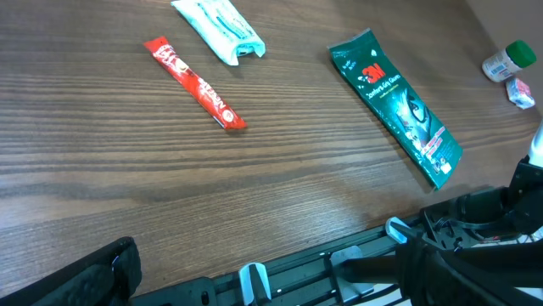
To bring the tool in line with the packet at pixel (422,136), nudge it right.
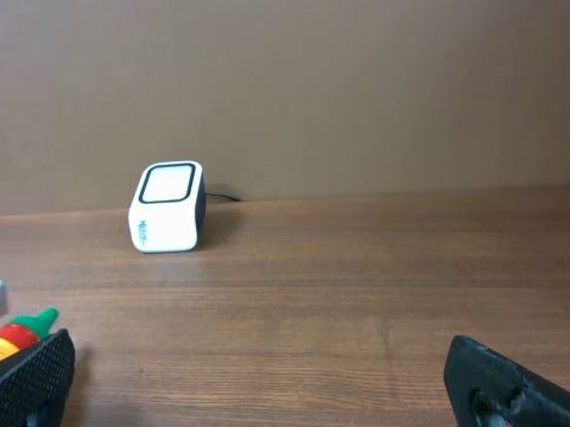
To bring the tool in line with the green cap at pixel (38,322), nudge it left.
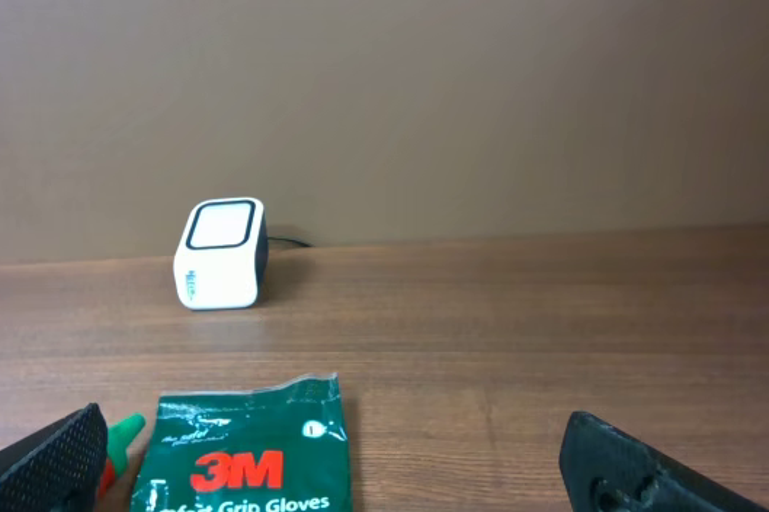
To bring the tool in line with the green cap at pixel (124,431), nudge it left.
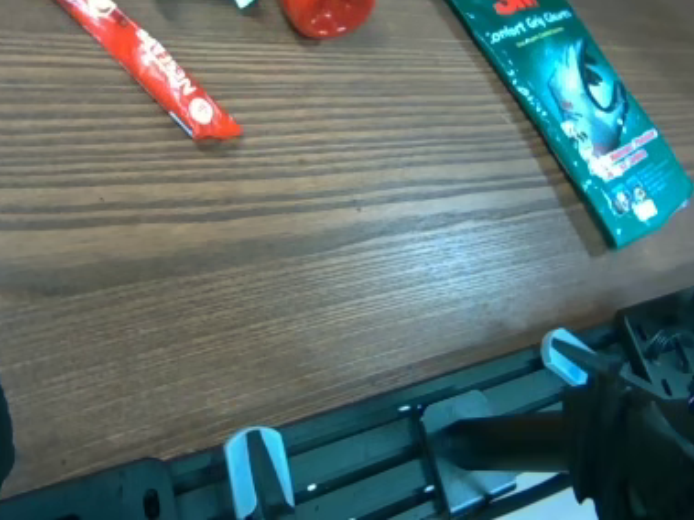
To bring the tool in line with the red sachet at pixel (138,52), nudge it left.
